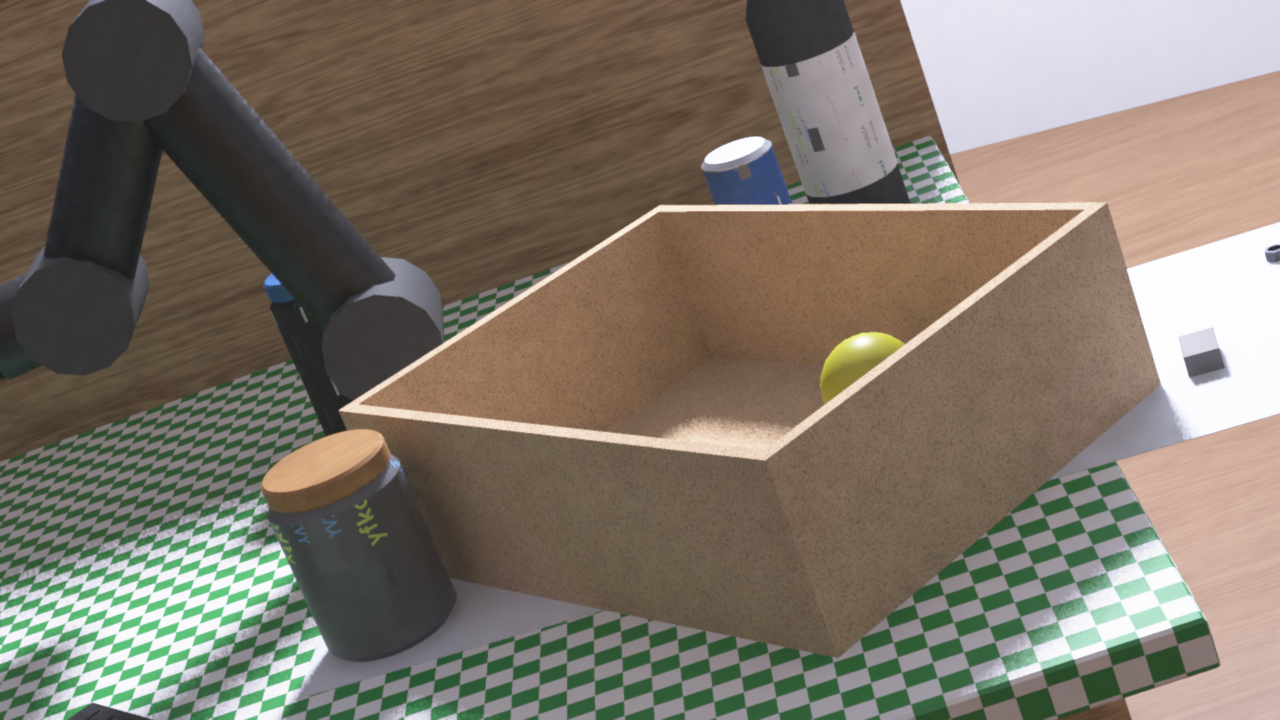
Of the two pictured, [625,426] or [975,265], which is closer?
[975,265]

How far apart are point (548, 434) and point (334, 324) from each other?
32.9cm

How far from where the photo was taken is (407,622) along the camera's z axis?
55.16 inches

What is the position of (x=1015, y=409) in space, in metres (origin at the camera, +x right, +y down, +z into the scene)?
(0.210, 0.028, 1.298)

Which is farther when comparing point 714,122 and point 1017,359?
point 714,122

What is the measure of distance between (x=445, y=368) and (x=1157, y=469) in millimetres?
1326

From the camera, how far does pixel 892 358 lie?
124.0 cm

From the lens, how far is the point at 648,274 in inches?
64.23

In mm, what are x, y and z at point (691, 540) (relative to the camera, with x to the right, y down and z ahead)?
(28, 98, 1262)

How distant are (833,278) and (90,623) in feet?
1.895

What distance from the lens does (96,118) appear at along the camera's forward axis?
5.119 feet

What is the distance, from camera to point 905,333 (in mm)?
1510

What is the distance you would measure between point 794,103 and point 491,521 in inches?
20.13

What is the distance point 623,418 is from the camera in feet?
5.325

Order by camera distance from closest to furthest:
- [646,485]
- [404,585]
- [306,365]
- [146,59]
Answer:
[646,485] → [404,585] → [146,59] → [306,365]

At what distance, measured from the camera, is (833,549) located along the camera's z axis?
3.972 ft

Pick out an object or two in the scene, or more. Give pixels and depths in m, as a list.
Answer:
- jar (358, 546): 1.380 m

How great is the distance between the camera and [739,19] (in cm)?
194.8
